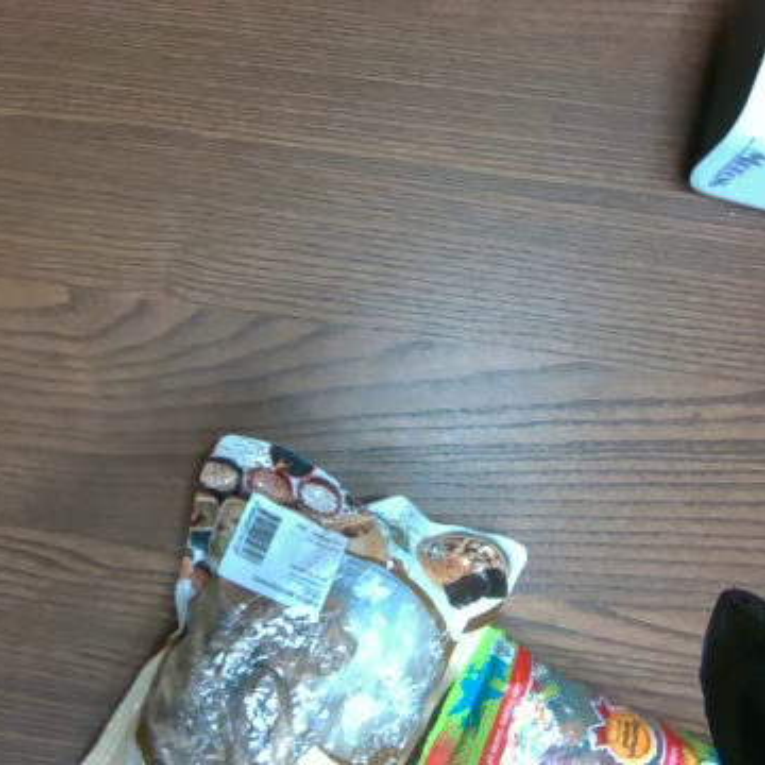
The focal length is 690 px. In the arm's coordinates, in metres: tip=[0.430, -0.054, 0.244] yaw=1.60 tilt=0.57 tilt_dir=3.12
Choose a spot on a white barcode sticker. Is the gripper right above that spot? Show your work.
White barcode sticker: pixel (281, 559)
Spot straight below the gripper: (313, 512)
Error right in the image: about -0.014 m
Error up in the image: about -0.021 m
Image right, in the arm's axes = (cos(yaw), sin(yaw)) = (cos(1.60), sin(1.60)) = (-0.029, 1.000)
Image up, in the arm's axes = (-sin(yaw), cos(yaw)) = (-1.000, -0.029)
Move = error right * image right + error up * image up = -0.014 * (-0.029, 1.000) + (-0.021) * (-1.000, -0.029) = (0.021, -0.013) m
Target = tip + move = (0.430, -0.054) + (0.021, -0.013) = (0.451, -0.067) m
Distance to move = sqrt(0.021^2 + (-0.013)^2) = 0.025 m
Lined up (within 0.02 m)? 0.025 >= 0.02, so no
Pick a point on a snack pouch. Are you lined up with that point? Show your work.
Snack pouch: pixel (343, 593)
Spot straight below the gripper: (313, 512)
Error right in the image: about 0.014 m
Error up in the image: about -0.034 m
Image right, in the arm's axes = (cos(yaw), sin(yaw)) = (cos(1.60), sin(1.60)) = (-0.029, 1.000)
Image up, in the arm's axes = (-sin(yaw), cos(yaw)) = (-1.000, -0.029)
Move = error right * image right + error up * image up = 0.014 * (-0.029, 1.000) + (-0.034) * (-1.000, -0.029) = (0.034, 0.015) m
Target = tip + move = (0.430, -0.054) + (0.034, 0.015) = (0.464, -0.039) m
Distance to move = sqrt(0.034^2 + 0.015^2) = 0.037 m
Lined up (within 0.02 m)? 0.037 >= 0.02, so no
